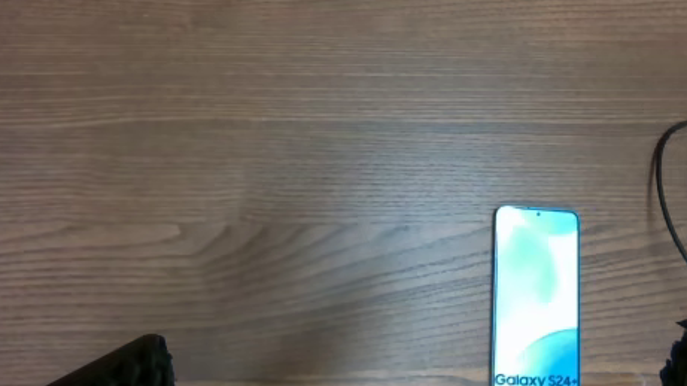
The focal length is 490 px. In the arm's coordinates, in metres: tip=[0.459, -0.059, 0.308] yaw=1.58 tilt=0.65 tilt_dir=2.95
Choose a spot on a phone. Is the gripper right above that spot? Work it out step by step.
Phone: at (535, 310)
Going straight down, the gripper lands at: (349, 297)
Error right in the image ≈ 0.157 m
Error up in the image ≈ -0.010 m
Image right, in the arm's axes = (cos(yaw), sin(yaw)) = (cos(1.58), sin(1.58)) = (-0.009, 1.000)
Image up, in the arm's axes = (-sin(yaw), cos(yaw)) = (-1.000, -0.009)
Move = error right × image right + error up × image up = 0.157 × (-0.009, 1.000) + (-0.010) × (-1.000, -0.009) = (0.009, 0.157) m
Target = tip + move = (0.459, -0.059) + (0.009, 0.157) = (0.468, 0.098) m
Distance to move = √(0.009² + 0.157²) = 0.157 m
Lined up (within 0.02 m)? 0.157 ≥ 0.02, so no
